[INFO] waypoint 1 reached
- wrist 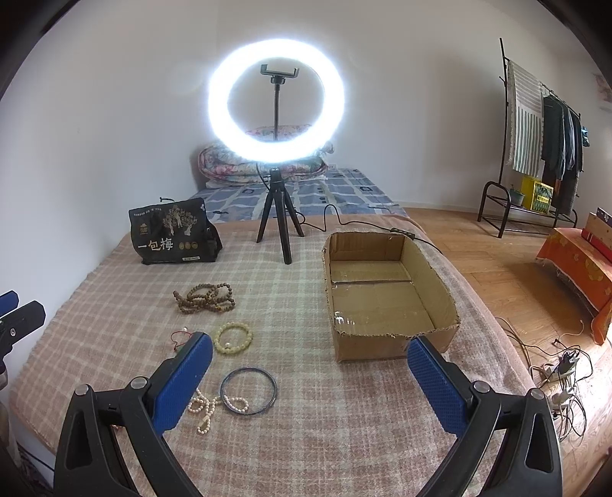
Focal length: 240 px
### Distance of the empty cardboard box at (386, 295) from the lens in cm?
Approximately 38.5cm.

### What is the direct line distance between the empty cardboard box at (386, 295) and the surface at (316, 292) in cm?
Best guess: 12.1cm.

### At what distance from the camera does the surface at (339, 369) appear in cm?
Its depth is about 27.7cm.

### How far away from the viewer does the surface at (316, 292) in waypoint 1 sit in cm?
It's roughly 40.9cm from the lens.

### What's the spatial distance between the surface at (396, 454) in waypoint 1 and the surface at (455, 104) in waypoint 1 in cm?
Around 216.7cm.

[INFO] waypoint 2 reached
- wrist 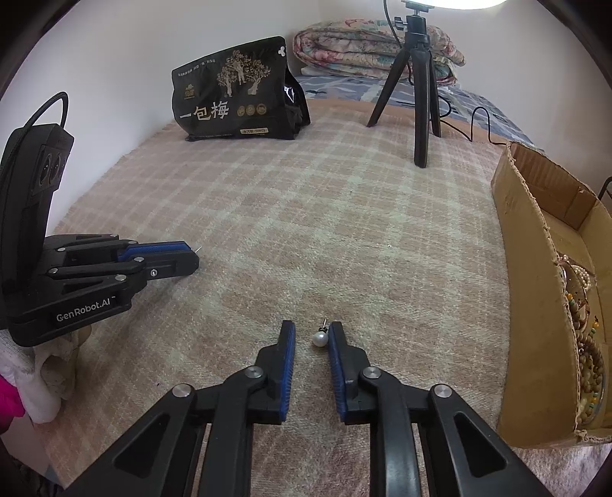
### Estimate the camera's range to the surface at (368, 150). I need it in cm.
Depth: 24.7cm.

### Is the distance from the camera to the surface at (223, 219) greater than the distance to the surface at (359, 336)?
Yes.

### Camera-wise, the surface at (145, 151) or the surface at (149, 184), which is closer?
The surface at (149, 184) is the nearer one.

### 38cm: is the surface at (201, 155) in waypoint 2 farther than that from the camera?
No.

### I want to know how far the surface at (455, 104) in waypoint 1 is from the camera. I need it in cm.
Its depth is about 128.1cm.

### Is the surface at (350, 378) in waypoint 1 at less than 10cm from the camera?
No.

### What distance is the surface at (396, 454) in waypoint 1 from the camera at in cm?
Close to 17.3cm.

